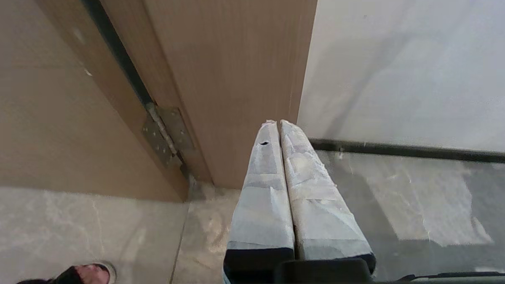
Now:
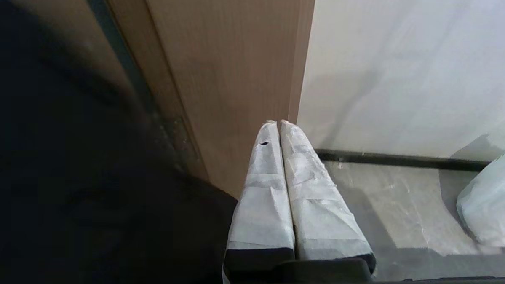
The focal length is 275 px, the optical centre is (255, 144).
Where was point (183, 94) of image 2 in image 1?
[179, 84]
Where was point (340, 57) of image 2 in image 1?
[345, 44]
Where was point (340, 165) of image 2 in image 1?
[341, 155]
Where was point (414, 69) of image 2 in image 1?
[422, 57]
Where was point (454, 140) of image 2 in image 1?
[459, 130]
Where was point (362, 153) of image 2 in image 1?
[365, 143]
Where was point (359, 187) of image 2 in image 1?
[361, 178]
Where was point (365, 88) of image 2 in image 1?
[370, 76]
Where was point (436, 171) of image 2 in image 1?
[439, 161]
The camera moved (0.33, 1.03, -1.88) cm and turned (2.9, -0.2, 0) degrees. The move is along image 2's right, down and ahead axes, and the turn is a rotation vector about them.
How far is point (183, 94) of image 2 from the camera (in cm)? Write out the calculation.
Match in image 1: (179, 84)
Lens distortion: small
Without the rotation = (179, 84) rotated by (-2.9, 0.2, 0) degrees = (181, 98)
Parallax in y = 98 - 94 = 4 px, too small to triangulate
Depth ~ 43.1 cm
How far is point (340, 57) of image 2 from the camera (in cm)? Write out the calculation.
Match in image 1: (345, 44)
Lens distortion: small
Without the rotation = (345, 44) rotated by (-2.9, 0.2, 0) degrees = (345, 59)
Parallax in x = 345 - 340 = 5 px, too small to triangulate
Depth ~ 54.2 cm
